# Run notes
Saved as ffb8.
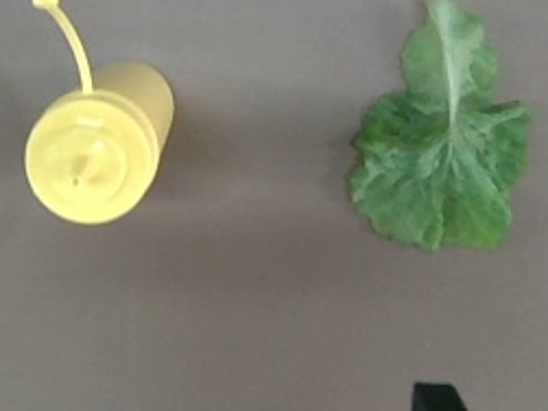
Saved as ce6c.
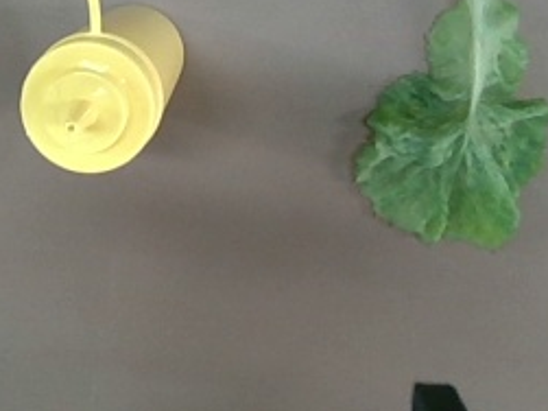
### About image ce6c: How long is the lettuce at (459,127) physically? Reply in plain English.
153mm or so.

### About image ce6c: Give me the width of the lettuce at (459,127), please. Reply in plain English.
I'd say 109mm.

